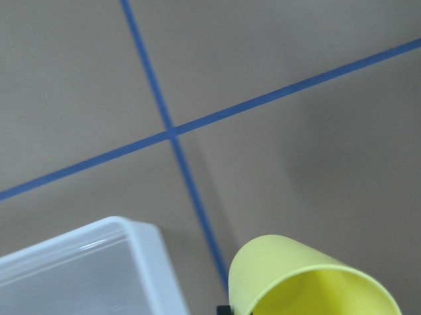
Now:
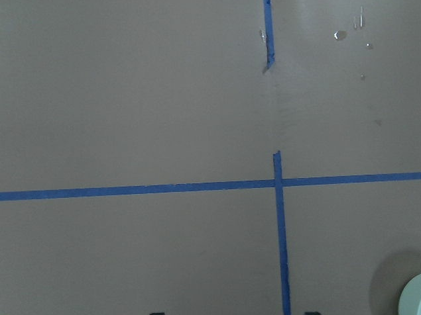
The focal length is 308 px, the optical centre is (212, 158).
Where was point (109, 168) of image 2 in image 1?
[304, 59]
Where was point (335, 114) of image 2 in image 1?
out of view
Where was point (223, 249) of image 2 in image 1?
out of view
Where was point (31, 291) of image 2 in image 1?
[275, 198]
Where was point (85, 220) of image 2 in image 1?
[301, 116]
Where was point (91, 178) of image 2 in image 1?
[290, 74]
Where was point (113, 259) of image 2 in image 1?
[345, 146]
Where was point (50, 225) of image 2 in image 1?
[268, 131]
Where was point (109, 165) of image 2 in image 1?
[304, 57]
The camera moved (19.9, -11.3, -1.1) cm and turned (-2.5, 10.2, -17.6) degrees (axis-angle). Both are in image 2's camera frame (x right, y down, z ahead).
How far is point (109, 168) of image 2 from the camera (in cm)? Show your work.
Same point in image 1: (304, 59)
Lens distortion: small
With the camera's turn undone = (304, 59) rotated by (2.5, -10.2, 17.6) degrees = (275, 72)
Disparity in x = 275 - 109 = 166 px
Pixels from centre = 275 - 212 = 63 px
Depth = (focal length · move right - pixels from centre · move ahead) / disparity = (308 · 19.9 - 63 · (-1.1)) / 166 = (6129.2 - (-69.3)) / 166 = 6198.5 / 166 = 37.3 cm
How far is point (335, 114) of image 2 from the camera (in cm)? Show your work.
Same point in image 1: out of view, so can't triangulate
Depth ≈ 42.3 cm
